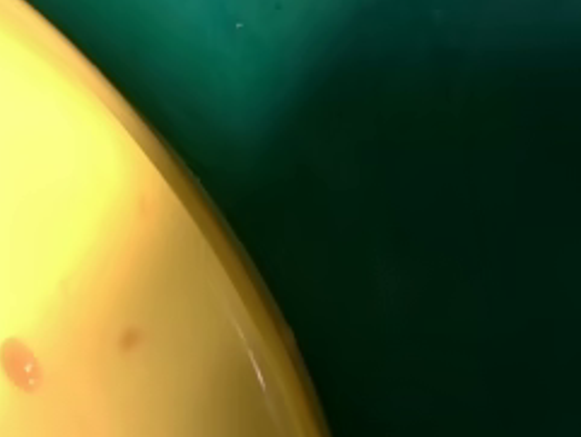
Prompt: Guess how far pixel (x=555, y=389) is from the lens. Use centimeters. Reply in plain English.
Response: Along the camera's viewing axis, pixel (x=555, y=389) is 8.6 centimeters out.

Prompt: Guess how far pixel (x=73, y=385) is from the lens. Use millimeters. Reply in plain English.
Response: The depth of pixel (x=73, y=385) is 108 millimeters.

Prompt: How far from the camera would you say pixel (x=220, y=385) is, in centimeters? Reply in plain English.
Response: Pixel (x=220, y=385) is at a depth of 9.9 centimeters.

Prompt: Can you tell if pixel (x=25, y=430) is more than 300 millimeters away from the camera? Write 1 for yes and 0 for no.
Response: 0

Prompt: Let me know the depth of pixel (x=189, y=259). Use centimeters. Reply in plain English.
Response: Pixel (x=189, y=259) sits 9.8 centimeters from the camera.

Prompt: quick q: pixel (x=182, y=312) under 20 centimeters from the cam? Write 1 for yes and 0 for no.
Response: 1

